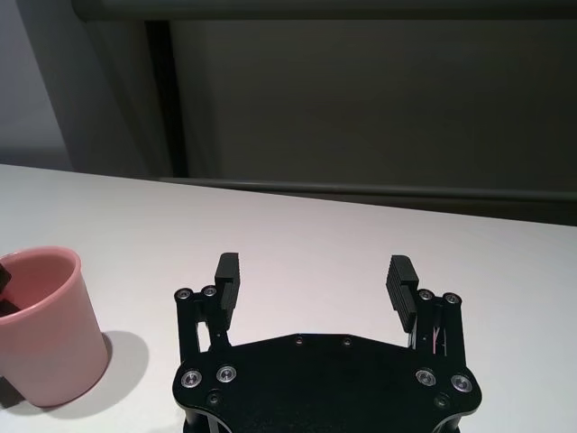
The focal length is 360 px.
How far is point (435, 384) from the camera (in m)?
0.10
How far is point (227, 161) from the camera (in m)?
0.99
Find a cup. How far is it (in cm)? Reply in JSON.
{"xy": [52, 349], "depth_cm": 19.7}
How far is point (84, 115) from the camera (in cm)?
65.0
